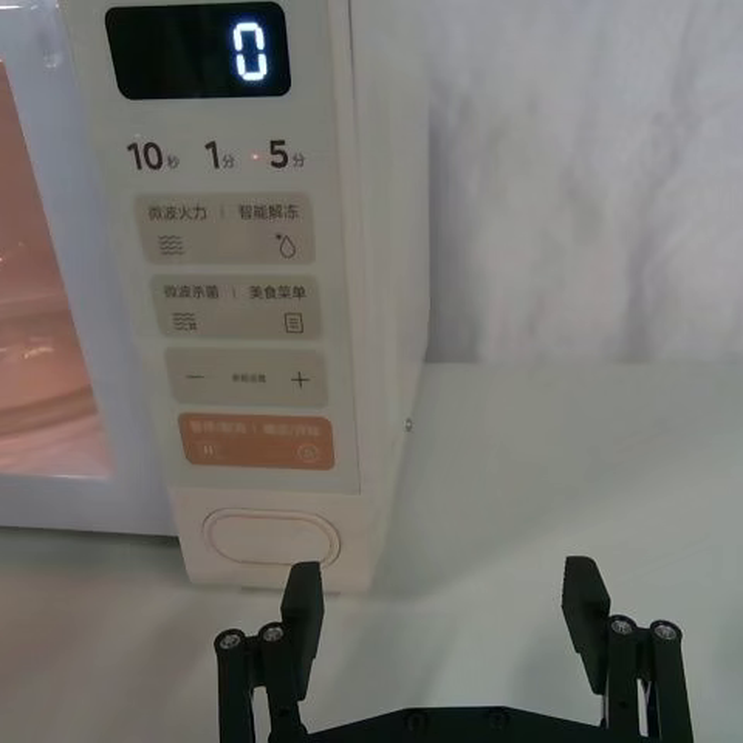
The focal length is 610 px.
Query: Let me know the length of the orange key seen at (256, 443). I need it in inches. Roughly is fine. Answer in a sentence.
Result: The span of the orange key seen at (256, 443) along its longest direction is 2 inches.
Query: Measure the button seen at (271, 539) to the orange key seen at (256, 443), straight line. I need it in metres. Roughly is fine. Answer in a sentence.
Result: The button seen at (271, 539) and the orange key seen at (256, 443) sit about 0.05 metres from each other.
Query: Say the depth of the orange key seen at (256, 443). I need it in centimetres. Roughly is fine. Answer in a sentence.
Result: The range from the camera to the orange key seen at (256, 443) is 23 centimetres.
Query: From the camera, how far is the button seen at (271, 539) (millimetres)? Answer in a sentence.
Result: From where the picture was taken, the button seen at (271, 539) is about 245 millimetres away.
